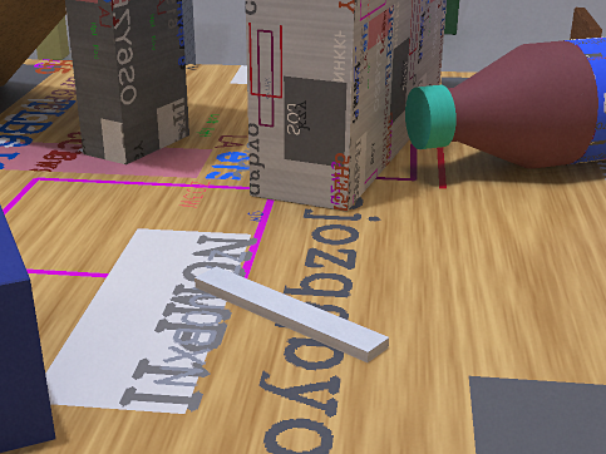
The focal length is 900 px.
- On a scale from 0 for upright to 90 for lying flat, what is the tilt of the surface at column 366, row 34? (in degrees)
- about 0 deg
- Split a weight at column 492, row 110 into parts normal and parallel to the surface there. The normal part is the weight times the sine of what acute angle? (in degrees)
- about 18 deg
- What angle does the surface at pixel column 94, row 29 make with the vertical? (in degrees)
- about 0 deg
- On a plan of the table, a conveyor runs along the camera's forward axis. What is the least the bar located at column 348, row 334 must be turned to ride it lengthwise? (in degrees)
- about 51 deg
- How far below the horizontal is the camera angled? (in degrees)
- about 25 deg
